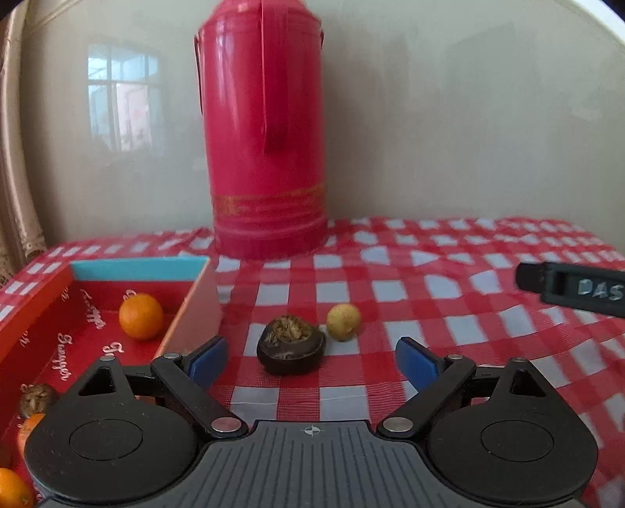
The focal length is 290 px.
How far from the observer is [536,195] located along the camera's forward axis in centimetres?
43.9

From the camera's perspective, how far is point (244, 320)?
0.789 feet

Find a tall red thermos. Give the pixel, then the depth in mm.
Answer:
(265, 157), 276 mm

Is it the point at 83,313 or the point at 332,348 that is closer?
the point at 332,348

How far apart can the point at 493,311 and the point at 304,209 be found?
225 millimetres

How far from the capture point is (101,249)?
38.7 centimetres

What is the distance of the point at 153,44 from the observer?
1.035ft

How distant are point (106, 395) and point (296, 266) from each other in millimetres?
260

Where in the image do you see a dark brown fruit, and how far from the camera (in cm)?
(290, 346), 18.3 cm

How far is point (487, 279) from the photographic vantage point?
27.5 cm

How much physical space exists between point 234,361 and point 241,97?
9.50 inches

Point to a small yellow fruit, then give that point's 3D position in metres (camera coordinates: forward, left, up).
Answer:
[342,322], at (0.208, -0.022, -0.038)

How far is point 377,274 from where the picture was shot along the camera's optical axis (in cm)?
29.6

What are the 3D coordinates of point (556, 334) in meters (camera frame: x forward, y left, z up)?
(0.190, -0.221, -0.059)

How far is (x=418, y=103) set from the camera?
37.9 centimetres

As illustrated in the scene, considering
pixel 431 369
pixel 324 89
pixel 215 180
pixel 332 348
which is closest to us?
pixel 431 369

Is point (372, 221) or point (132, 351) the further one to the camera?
point (372, 221)

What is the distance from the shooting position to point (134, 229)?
0.47 metres

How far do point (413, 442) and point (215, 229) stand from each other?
33.7 centimetres

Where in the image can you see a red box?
(191, 313)

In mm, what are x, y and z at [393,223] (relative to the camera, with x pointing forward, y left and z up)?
(422, -123, 70)
